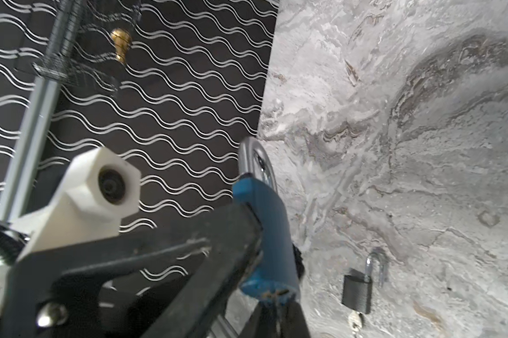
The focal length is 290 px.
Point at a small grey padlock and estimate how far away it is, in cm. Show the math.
Location: (357, 291)
Edges: (350, 307), (379, 249)
Span in the image = √((379 − 350)² + (307 − 249)²) = 65 px
Actual span ≈ 6.5 cm
Distance = focal length × actual span / span in the image = 290 × 6.5 / 65 = 29.0 cm
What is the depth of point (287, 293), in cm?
9.7
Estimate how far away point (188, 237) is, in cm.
9.1
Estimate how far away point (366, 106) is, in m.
0.360
